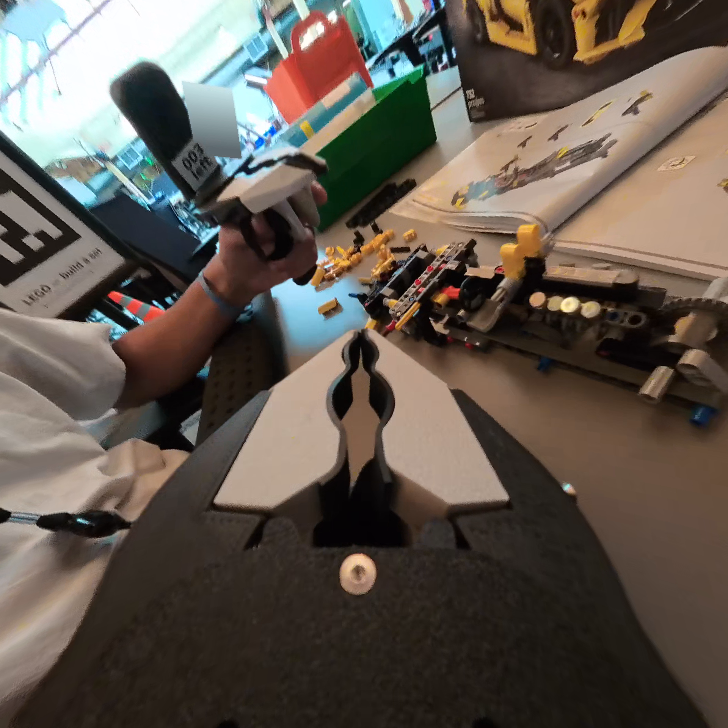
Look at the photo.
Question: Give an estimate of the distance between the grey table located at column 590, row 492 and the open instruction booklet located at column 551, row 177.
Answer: 10.4 inches

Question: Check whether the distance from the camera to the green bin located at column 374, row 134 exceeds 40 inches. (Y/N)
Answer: N

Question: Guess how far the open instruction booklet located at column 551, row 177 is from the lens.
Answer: 10.5 inches

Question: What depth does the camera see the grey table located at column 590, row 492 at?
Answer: 5.2 inches

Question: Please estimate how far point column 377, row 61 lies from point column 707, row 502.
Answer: 71.0 inches

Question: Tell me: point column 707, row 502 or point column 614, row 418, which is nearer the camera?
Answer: point column 707, row 502

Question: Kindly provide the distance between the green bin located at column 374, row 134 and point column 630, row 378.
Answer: 20.7 inches

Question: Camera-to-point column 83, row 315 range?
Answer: 21.4 inches

